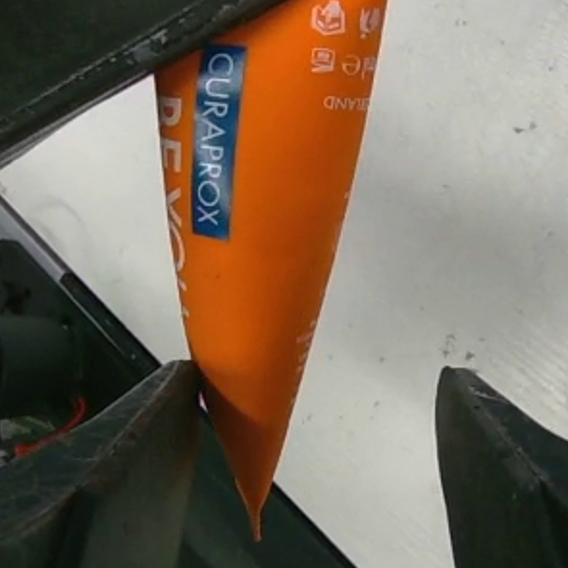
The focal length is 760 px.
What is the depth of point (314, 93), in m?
0.122
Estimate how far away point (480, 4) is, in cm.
34.3
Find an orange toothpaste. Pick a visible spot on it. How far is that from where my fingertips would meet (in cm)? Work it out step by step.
Where the fingertips would meet: at (316, 384), depth ≈ 14.9 cm
Orange toothpaste: at (264, 112), depth ≈ 12.3 cm
Forward = object depth - fingertip depth = 12.3 - 14.9 = -2.6 cm
Right of the fingertips ≈ -0.8 cm
Down from the fingertips ≈ -4.7 cm
Distance = √(forward² + right² + down²) = √((-2.6)² + (-0.8)² + (-4.7)²) = 5.4 cm
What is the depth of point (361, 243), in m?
0.373
